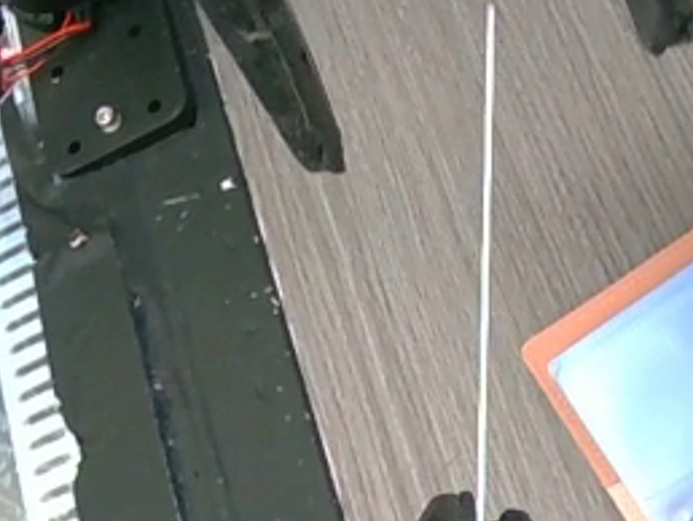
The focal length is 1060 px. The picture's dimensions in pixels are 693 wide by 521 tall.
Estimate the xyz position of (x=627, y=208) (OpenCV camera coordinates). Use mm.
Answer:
(100, -19, 370)

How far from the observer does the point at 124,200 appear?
1.519 ft

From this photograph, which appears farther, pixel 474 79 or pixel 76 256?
pixel 76 256

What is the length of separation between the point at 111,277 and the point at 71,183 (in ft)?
0.168

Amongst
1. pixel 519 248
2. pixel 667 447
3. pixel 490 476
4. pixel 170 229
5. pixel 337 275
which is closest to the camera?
pixel 667 447

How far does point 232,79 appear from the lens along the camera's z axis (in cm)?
46.3

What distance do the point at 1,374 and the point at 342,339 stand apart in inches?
6.06

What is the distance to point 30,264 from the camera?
0.470m

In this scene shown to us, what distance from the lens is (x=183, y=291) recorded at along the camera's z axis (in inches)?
17.19

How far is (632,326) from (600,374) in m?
0.020

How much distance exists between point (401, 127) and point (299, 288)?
0.243ft

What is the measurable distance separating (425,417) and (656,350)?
87 mm

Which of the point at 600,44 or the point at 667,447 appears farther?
the point at 600,44

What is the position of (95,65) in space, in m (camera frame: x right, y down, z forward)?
(-0.106, -0.082, 0.486)

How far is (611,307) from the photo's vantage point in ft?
1.164

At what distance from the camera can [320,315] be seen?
0.407m

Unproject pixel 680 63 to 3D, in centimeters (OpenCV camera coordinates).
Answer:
(12.1, -7.2, 38.0)

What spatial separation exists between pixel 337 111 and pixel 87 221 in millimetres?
117

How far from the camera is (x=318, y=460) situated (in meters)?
0.387

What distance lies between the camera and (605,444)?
337 mm

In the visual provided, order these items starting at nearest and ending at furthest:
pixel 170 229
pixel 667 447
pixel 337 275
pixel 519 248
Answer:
pixel 667 447
pixel 519 248
pixel 337 275
pixel 170 229

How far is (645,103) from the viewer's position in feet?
1.249

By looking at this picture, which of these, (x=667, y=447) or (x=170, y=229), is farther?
(x=170, y=229)
